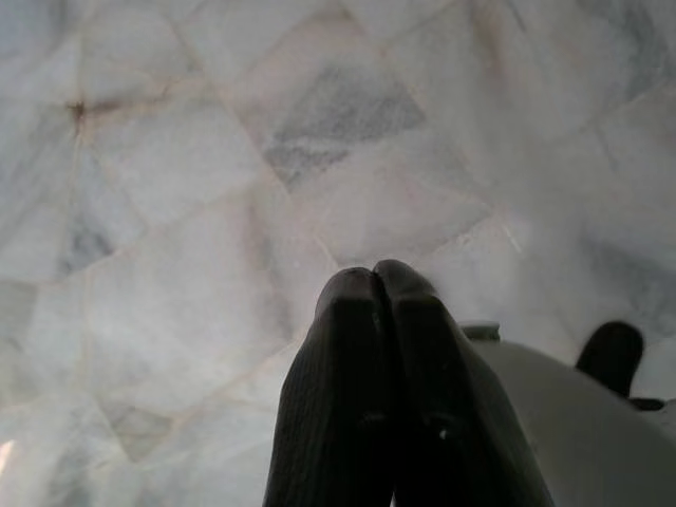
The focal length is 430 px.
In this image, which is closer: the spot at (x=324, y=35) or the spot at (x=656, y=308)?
The spot at (x=656, y=308).

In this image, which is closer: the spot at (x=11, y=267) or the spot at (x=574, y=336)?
The spot at (x=574, y=336).

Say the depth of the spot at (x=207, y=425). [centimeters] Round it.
67 cm.

